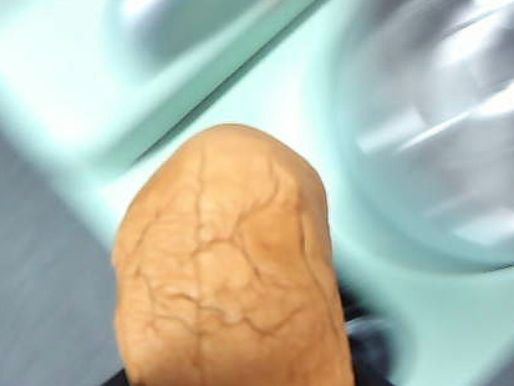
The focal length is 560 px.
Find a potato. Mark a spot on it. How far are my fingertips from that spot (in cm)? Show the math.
Where the fingertips would meet: pixel (247, 383), depth ≈ 12.3 cm
Potato: pixel (230, 336), depth ≈ 10.7 cm
Forward = object depth − fingertip depth = 10.7 − 12.3 = -1.6 cm
Right of the fingertips ≈ -0.3 cm
Down from the fingertips ≈ -1.3 cm
Straight-line distance = √(forward² + right² + down²) = √((-1.6)² + (-0.3)² + (-1.3)²) = 2.1 cm
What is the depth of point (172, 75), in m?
0.235
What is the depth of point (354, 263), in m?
0.262
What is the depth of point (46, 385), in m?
0.309
